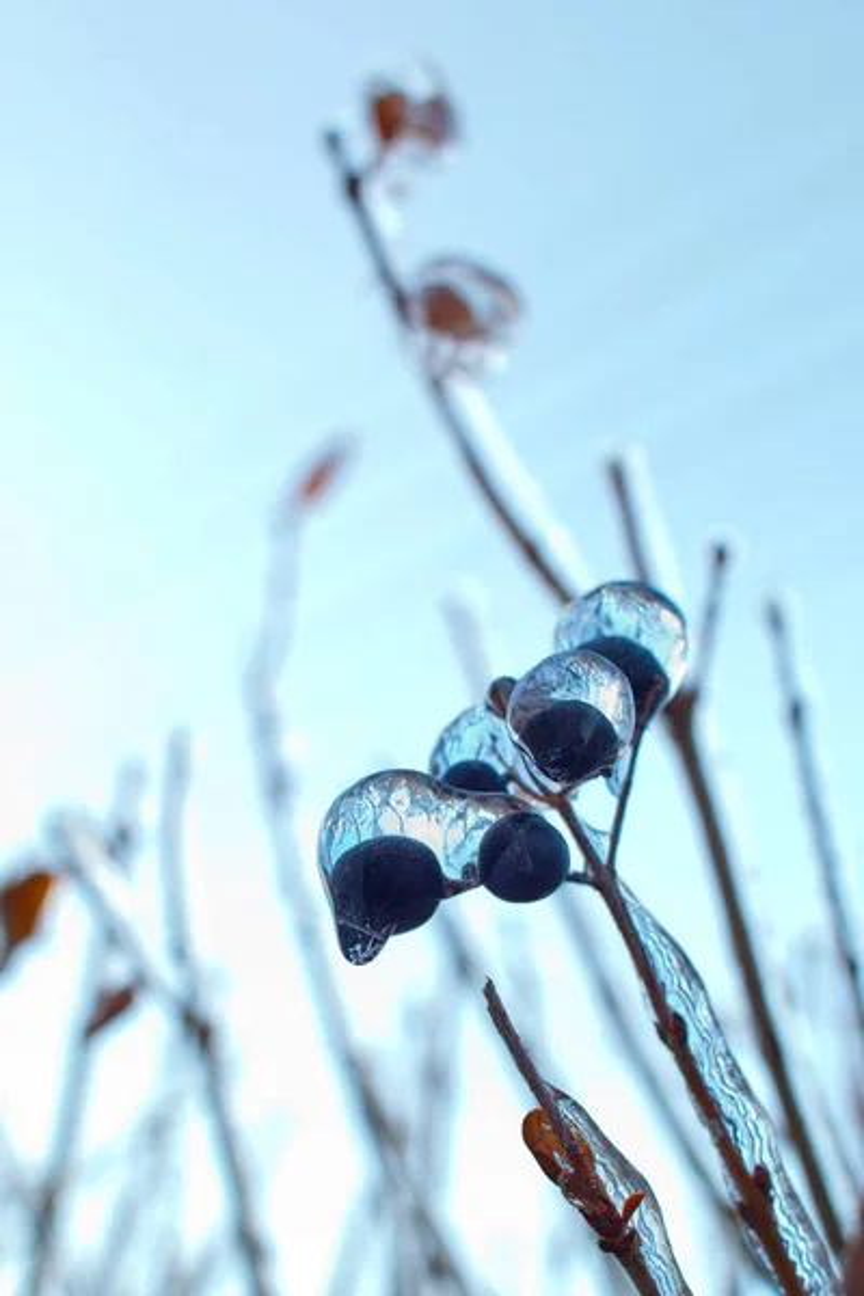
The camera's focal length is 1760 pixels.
Operator: With the gripper opened to 3 cm, will the shiny ice bead seen at (x=398, y=854) fit between the fingers?
Robot: Yep.
Operator: Give an estimate of the overall length of the cluster of berry seen at (x=502, y=776).
Robot: 3.2 cm.
Operator: Work out how far the shiny ice bead seen at (x=398, y=854) is from the camera's viewpoint.
Robot: 11.8 cm.
